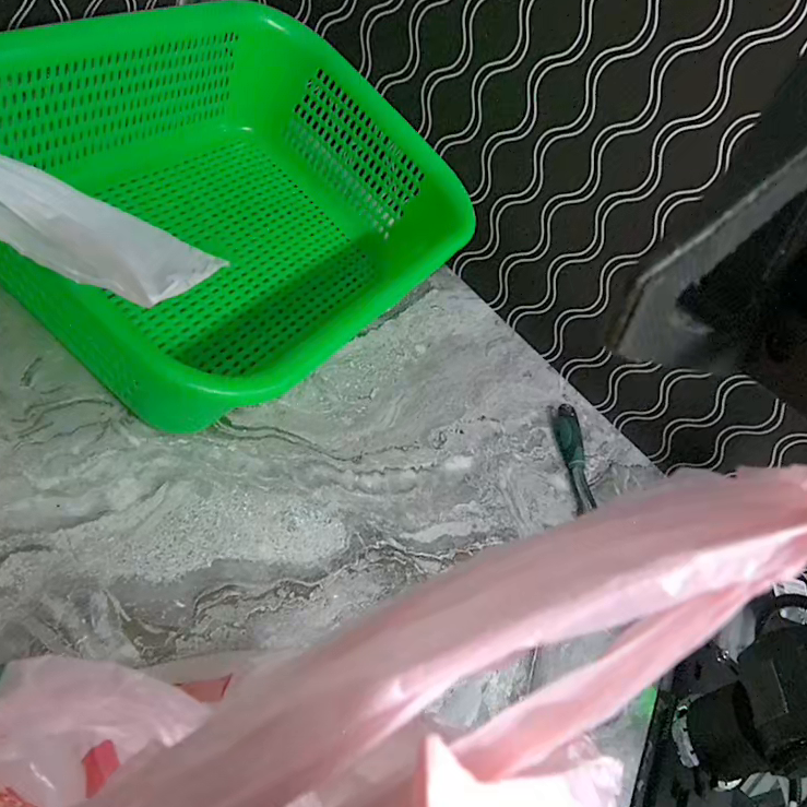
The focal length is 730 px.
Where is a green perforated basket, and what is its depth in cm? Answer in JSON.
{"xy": [198, 114], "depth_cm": 63.0}
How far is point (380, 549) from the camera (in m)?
0.533
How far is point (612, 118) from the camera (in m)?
0.669
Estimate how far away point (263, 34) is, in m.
0.630
